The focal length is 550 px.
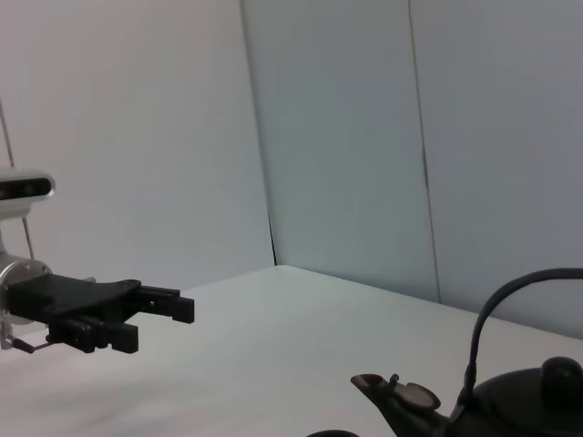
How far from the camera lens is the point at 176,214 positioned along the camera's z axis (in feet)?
3.06

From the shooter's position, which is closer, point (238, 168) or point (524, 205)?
point (524, 205)

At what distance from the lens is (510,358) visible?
21.08 inches

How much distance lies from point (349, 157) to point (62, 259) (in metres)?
0.46

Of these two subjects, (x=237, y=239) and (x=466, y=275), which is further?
(x=237, y=239)

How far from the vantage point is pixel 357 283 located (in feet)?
2.76

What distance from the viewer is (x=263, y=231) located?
1.03 meters

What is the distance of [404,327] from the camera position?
0.64 m

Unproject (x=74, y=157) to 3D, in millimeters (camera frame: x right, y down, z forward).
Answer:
(-337, -93, 840)

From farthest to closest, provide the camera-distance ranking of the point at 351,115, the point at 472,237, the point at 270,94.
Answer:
the point at 270,94 → the point at 351,115 → the point at 472,237

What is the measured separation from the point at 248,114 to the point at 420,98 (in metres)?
0.39

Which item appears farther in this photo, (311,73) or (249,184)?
(249,184)

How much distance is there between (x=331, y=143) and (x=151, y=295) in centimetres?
45.9

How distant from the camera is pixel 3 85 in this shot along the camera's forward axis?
781 millimetres

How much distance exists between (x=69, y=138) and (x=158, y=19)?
0.787 ft

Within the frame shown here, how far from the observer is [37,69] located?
80.3 cm

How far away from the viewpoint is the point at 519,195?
60.9cm

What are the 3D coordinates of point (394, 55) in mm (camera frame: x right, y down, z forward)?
(125, -211, 709)

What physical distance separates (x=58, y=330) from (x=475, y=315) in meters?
0.46

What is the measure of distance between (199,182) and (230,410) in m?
0.52

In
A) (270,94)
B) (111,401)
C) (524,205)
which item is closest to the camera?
(111,401)

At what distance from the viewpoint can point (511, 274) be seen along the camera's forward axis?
64.0 cm

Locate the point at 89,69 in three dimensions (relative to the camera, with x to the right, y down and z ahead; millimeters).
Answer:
(-314, -227, 842)
